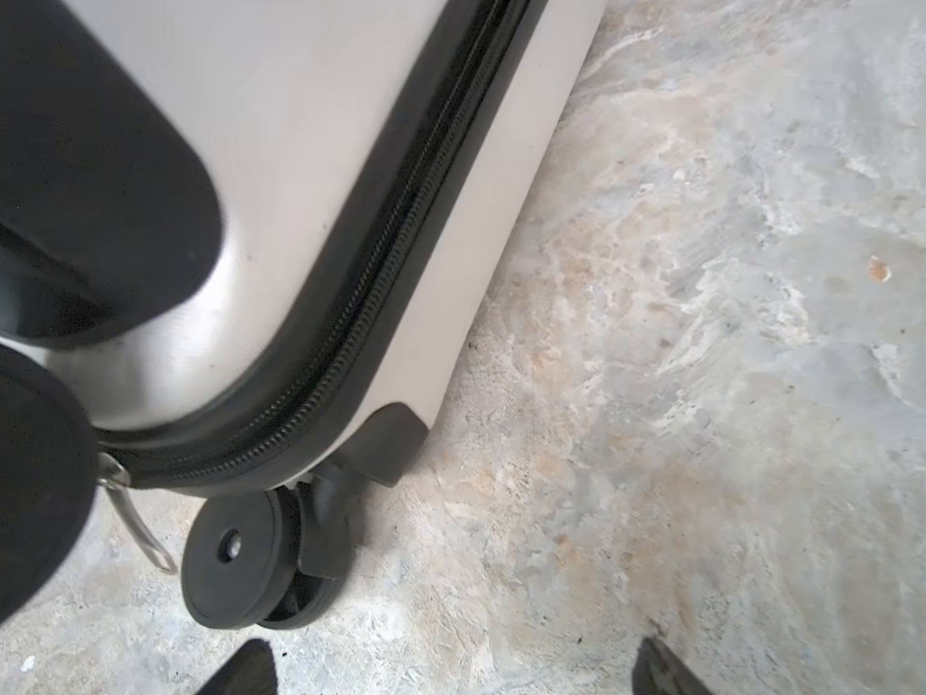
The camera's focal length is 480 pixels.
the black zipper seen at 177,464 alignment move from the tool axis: Left 0.072 m / up 0.010 m
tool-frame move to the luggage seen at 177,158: Left 0.051 m / up 0.083 m / forward 0.045 m
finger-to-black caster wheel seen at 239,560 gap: 0.118 m
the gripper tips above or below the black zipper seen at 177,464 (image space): Below
